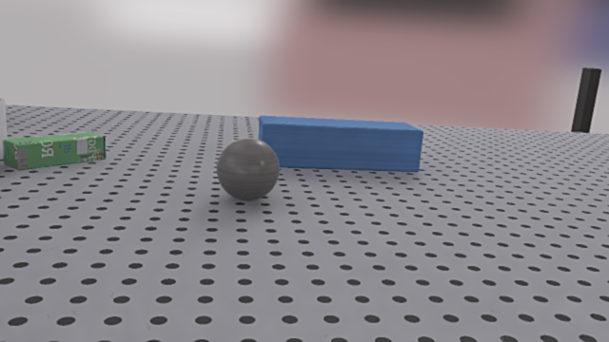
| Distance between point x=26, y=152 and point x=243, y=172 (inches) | 7.1 inches |
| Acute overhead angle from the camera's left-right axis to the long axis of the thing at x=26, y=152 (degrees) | 50 degrees |
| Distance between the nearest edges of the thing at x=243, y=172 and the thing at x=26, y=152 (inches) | 5.3 inches |
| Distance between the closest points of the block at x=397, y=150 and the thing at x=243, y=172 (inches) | 3.0 inches |
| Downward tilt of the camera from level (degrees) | 14 degrees |
